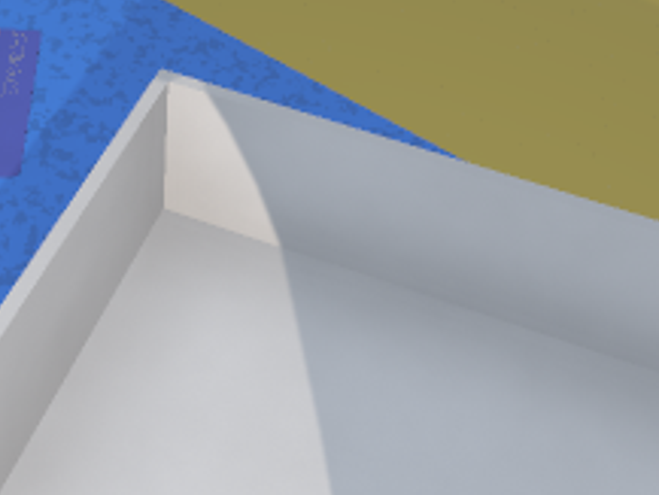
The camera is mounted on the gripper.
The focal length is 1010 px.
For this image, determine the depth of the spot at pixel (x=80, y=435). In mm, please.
305 millimeters

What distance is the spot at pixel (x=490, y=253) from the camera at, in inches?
13.1 inches

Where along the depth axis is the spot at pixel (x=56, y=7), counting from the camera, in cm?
43.3 centimeters

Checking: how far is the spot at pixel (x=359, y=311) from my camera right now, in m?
0.349 meters

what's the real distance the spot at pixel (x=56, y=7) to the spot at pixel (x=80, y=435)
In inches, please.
8.4 inches

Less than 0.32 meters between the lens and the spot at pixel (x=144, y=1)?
no

